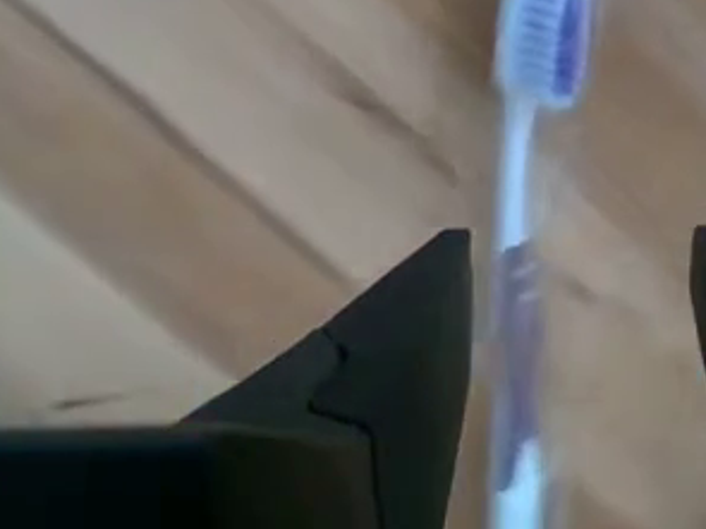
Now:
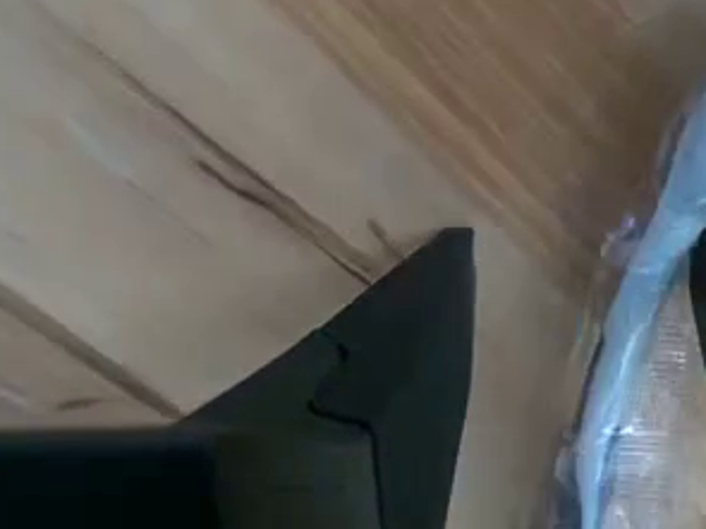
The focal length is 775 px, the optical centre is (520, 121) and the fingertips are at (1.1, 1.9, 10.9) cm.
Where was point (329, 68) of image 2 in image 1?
[406, 24]
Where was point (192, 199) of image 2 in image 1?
[323, 107]
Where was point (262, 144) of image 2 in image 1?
[368, 72]
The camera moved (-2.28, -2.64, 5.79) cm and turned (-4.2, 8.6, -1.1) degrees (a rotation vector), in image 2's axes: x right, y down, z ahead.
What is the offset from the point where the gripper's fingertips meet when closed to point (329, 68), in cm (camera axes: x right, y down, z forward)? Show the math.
Same point in image 1: (406, 24)
Lens distortion: small
With the camera's turn undone = (406, 24) rotated by (4.2, -8.6, 1.1) degrees = (284, -42)
Parallax in y = -42 - 68 = -110 px
Pixels from centre = -42 - 121 = -163 px
Depth = (focal length * move down - pixels from centre * move ahead) / parallax = (775 * (-2.64) - (-163) * 5.79) / (-110) = (-2046 - (-943.77)) / (-110) = -1102.23 / (-110) = 10.0 cm
Right of the camera = (x - centre x) * depth / focal length = (329 - 520) * 10.0 / 775 = -2.5 cm
Down from the camera = (y - centre y) * depth / focal length = (68 - 121) * 10.0 / 775 = -0.7 cm
From the fingertips = (right, down, depth) - fingertips = (-2.5, -0.7, 10.0) - (1.1, 1.9, 10.9) = (-3.6, -2.6, -0.9) cm
Between the fingers? no
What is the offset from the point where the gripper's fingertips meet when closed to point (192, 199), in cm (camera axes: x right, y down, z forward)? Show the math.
Same point in image 1: (323, 107)
Lens distortion: small
With the camera's turn undone = (323, 107) rotated by (4.2, -8.6, 1.1) degrees = (193, 43)
Parallax in y = 43 - 199 = -156 px
Pixels from centre = 43 - 121 = -78 px
Depth = (focal length * move down - pixels from centre * move ahead) / parallax = (775 * (-2.64) - (-78) * 5.79) / (-156) = (-2046 - (-451.62)) / (-156) = -1594.38 / (-156) = 10.2 cm
Right of the camera = (x - centre x) * depth / focal length = (192 - 520) * 10.2 / 775 = -4.3 cm
Down from the camera = (y - centre y) * depth / focal length = (199 - 121) * 10.2 / 775 = 1.0 cm
From the fingertips = (right, down, depth) - fingertips = (-4.3, 1.0, 10.2) - (1.1, 1.9, 10.9) = (-5.4, -0.9, -0.7) cm
Between the fingers? no
